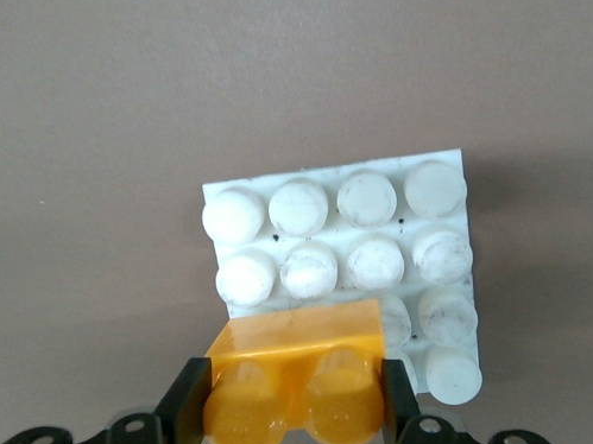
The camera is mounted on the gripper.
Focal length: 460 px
Assess if the spot at pixel column 416, row 422 is at a larger distance from the camera than the spot at pixel column 234, row 82. Return a boolean.
false

What is the distance between the camera and the spot at pixel column 64, row 388? Answer in a sentence.
Along the camera's viewing axis, the spot at pixel column 64, row 388 is 271 mm out.

What distance is the spot at pixel column 224, row 70 from the camera at? Answer in a sentence.
In this image, the depth of the spot at pixel column 224, row 70 is roughly 218 mm.

Is the spot at pixel column 128, row 88 nearer to the point the photo was taken from than the spot at pixel column 325, row 361? Return a boolean.
false

Let me know whether the spot at pixel column 416, row 322 is farther from the camera than 90 mm. Return a boolean.
true

What is the Euclidean distance between the spot at pixel column 224, row 70 and the spot at pixel column 416, row 422? Answer in a sentence.
The Euclidean distance from the spot at pixel column 224, row 70 to the spot at pixel column 416, row 422 measures 173 mm.

